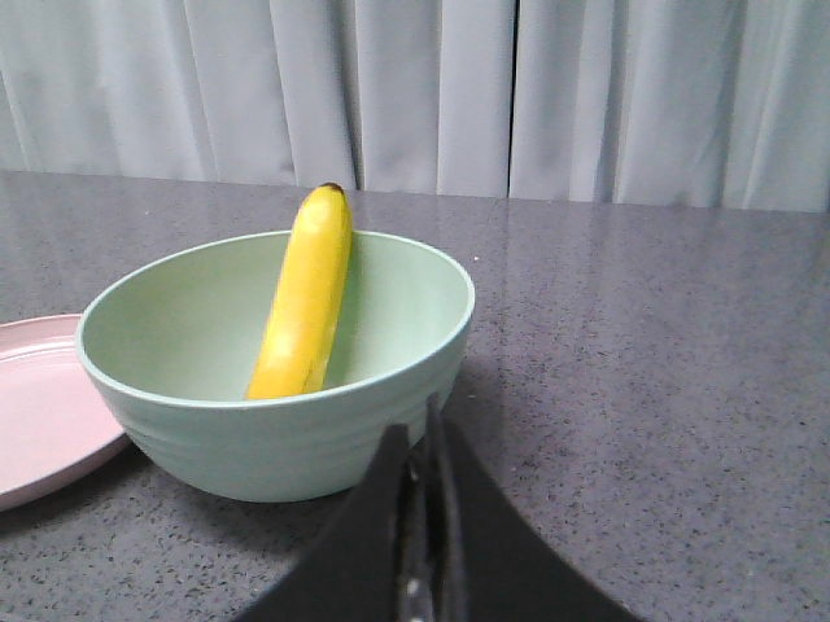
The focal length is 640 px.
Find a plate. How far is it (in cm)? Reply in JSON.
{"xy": [61, 433], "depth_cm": 38.9}
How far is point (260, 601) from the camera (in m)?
0.07
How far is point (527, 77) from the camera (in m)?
0.73
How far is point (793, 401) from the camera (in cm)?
40.5
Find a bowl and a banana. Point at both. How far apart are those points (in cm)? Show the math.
Bowl: at (169, 340), depth ≈ 38.7 cm
Banana: at (301, 327), depth ≈ 36.2 cm
Difference in the image plane ≈ 8.4 cm
Depth difference = 38.7 - 36.2 = 2.5 cm
Straight-line distance = √(difference in the image plane² + depth difference²) = √(8.4² + 2.5²) = 8.8 cm
